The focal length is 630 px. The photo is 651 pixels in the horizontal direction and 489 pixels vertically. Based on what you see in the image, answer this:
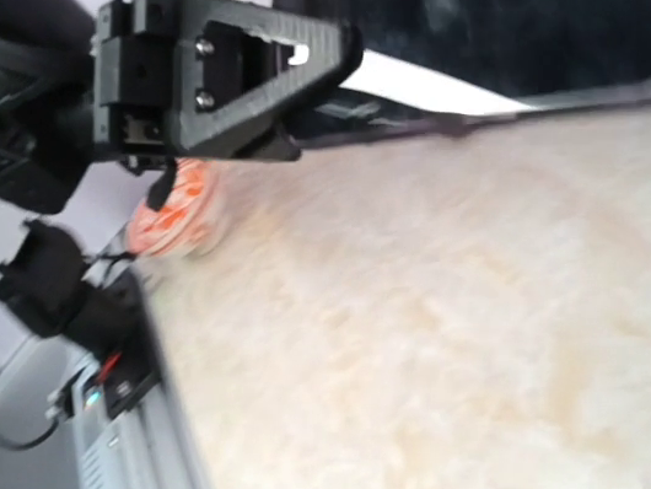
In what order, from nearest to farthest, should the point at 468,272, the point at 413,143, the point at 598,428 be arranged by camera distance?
the point at 598,428 < the point at 468,272 < the point at 413,143

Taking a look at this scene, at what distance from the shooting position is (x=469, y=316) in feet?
1.168

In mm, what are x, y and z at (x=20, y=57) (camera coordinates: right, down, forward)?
(-145, -88, 272)

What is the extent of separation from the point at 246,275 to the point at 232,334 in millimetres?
59

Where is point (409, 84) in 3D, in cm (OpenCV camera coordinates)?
(2.8, -5.3, 20.3)

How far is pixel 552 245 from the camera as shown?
1.132 ft

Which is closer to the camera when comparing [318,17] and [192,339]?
[318,17]

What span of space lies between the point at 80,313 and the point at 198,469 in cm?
20.8

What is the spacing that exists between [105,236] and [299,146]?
23.25 inches

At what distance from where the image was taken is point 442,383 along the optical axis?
341 mm

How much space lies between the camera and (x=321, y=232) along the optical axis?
1.633ft

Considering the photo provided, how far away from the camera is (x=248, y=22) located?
22.5 centimetres

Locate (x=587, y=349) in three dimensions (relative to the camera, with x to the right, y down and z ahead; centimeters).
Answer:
(13.0, 5.3, 29.5)

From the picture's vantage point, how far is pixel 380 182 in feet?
1.594

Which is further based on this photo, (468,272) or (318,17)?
(468,272)

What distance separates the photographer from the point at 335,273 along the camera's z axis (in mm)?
458

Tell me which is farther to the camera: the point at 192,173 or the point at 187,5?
the point at 192,173

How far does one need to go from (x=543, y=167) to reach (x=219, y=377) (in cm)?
28.4

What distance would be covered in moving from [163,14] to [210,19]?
19mm

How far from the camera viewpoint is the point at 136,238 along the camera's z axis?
1.953 feet

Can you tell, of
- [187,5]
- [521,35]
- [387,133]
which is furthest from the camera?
[187,5]

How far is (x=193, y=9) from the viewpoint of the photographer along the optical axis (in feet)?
0.772

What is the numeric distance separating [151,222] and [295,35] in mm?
420
